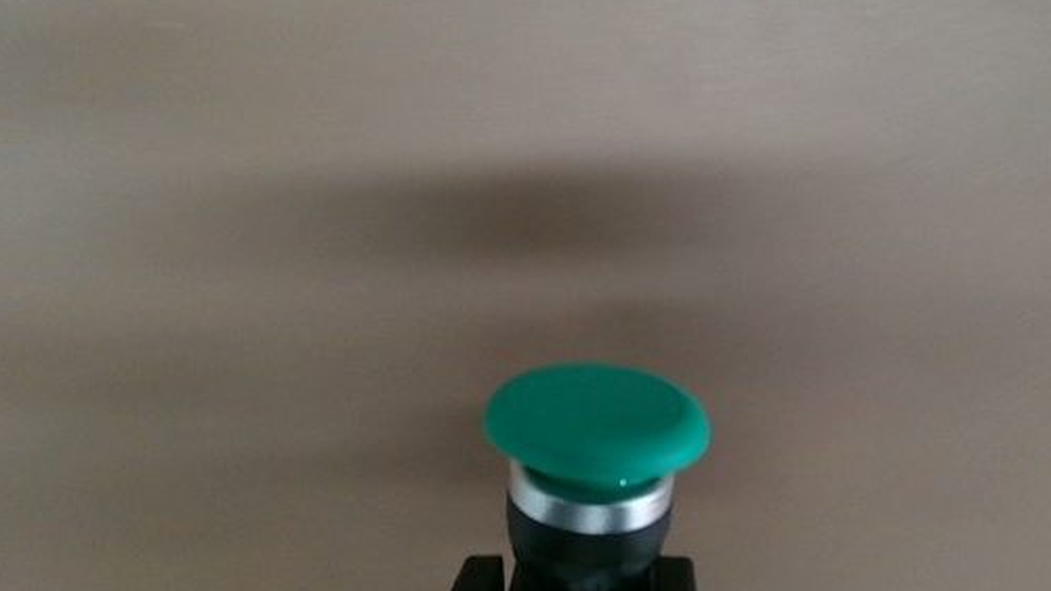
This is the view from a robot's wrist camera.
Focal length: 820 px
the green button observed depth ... 14.4 centimetres
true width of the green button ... 4.0 centimetres
